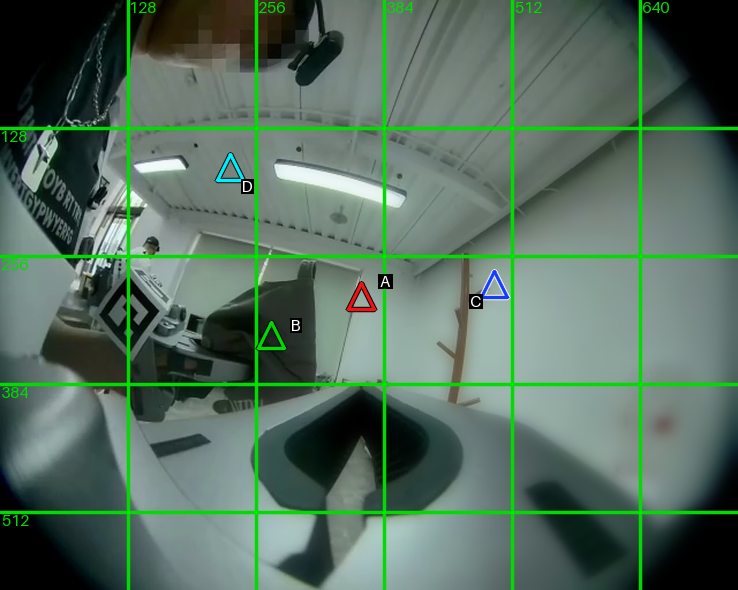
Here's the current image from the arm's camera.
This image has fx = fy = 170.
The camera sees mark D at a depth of 1.5 m.
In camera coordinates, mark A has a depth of 3.0 m.
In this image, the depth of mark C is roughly 1.5 m.
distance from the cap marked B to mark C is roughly 2.0 m
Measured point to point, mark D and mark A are 2.7 m apart.
